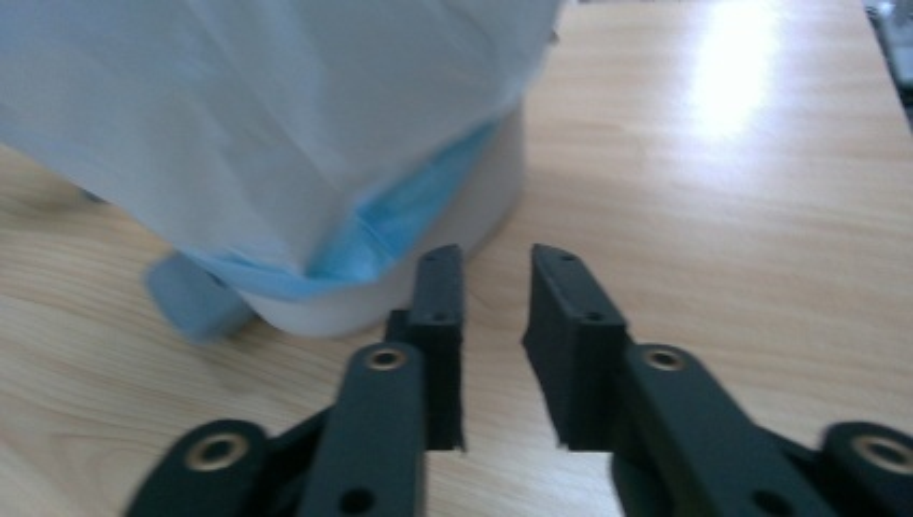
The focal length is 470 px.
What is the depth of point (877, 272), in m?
0.202
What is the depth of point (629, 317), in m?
0.209
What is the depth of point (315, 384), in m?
0.213
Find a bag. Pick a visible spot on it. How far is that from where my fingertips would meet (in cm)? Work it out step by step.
Where the fingertips would meet: pixel (492, 285), depth: about 11.2 cm
Bag: pixel (248, 119), depth: about 11.8 cm
Ahead = object depth - fingertip depth = 11.8 - 11.2 = 0.6 cm
Right of the fingertips: about -6.1 cm
Down from the fingertips: about -4.1 cm
Straight-line distance = sqrt(ahead^2 + right^2 + down^2) = sqrt(0.6^2 + (-6.1)^2 + (-4.1)^2) = 7.4 cm
